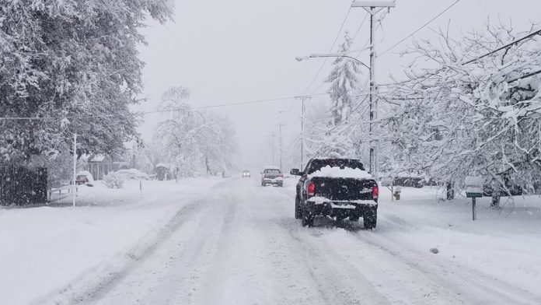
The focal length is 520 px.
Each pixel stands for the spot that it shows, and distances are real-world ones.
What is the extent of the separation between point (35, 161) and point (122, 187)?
10950mm

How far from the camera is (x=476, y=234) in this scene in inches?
504

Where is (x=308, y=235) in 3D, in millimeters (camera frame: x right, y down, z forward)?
(951, 2034, 12915)

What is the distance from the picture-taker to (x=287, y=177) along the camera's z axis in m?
75.3

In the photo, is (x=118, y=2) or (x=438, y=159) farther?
(x=118, y=2)

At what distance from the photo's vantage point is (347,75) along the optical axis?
50.9 m

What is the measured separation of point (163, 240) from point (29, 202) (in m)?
14.2

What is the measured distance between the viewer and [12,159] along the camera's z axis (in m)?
24.7

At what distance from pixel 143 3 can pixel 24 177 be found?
9210 mm

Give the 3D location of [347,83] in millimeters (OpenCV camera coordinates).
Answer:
(7407, -6643, 50459)

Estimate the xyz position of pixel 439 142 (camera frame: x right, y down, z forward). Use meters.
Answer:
(5.33, -0.31, 16.42)

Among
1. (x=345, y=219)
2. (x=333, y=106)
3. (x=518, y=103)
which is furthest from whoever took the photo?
(x=333, y=106)

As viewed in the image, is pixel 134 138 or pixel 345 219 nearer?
pixel 345 219

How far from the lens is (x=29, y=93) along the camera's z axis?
20.5 meters

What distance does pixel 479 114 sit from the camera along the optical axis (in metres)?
14.0

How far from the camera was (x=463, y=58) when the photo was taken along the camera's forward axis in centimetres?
1672

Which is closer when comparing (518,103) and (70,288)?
(70,288)

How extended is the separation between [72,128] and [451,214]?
1495cm

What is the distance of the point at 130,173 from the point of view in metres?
58.2

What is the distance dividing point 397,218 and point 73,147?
1331 cm

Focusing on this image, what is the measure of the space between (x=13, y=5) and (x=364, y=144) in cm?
1560

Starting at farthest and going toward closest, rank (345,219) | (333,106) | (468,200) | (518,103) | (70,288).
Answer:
(333,106)
(468,200)
(345,219)
(518,103)
(70,288)

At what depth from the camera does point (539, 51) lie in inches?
566
